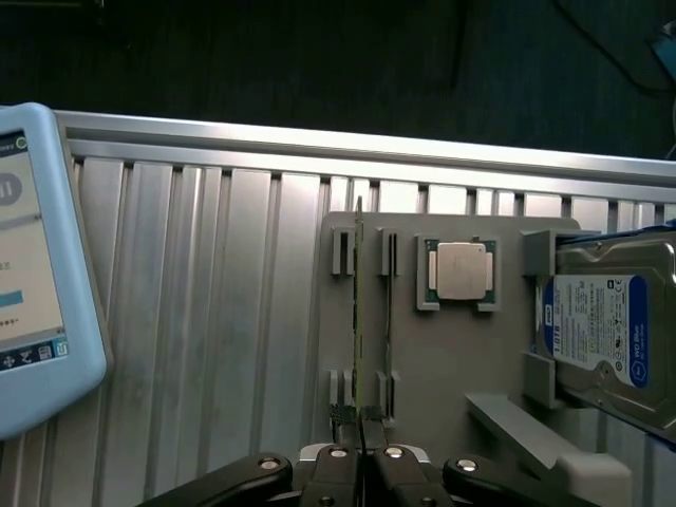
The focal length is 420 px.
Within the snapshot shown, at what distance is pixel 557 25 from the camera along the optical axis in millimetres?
1262

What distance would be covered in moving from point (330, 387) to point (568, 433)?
7.66 inches

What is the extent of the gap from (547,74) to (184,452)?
139.1cm

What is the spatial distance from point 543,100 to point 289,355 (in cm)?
125.3

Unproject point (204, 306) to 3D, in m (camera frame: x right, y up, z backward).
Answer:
(-0.105, -0.038, -0.329)

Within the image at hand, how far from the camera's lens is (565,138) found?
4.054 ft

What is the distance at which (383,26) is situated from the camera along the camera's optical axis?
48.32 inches

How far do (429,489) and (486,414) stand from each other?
22.5 centimetres

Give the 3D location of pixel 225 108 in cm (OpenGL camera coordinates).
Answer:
(-31.9, 42.9, -118.3)

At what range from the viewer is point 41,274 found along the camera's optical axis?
0.948 feet

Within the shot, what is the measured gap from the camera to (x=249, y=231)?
1.095ft

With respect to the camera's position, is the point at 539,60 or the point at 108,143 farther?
the point at 539,60

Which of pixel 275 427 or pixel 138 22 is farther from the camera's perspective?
pixel 138 22

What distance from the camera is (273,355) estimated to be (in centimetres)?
32.8

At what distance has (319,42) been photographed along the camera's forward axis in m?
1.213

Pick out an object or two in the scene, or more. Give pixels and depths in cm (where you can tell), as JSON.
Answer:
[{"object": "ram", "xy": [359, 306]}, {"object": "grey holder", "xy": [444, 360], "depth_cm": 32.3}]

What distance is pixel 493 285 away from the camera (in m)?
0.316

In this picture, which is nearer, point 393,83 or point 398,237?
point 398,237
